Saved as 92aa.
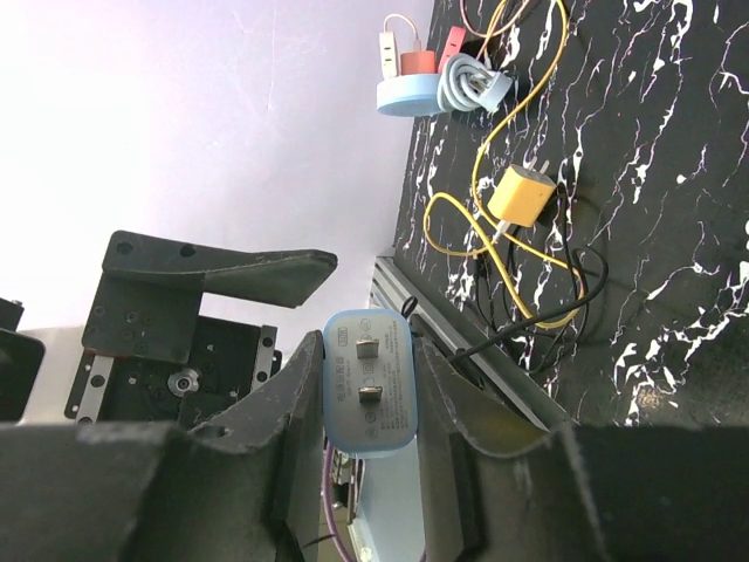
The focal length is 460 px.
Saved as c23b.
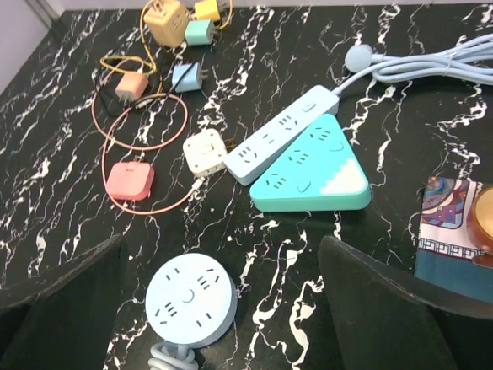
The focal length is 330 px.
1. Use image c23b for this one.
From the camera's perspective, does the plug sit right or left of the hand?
Left
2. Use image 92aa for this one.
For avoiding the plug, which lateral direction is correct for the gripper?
Left
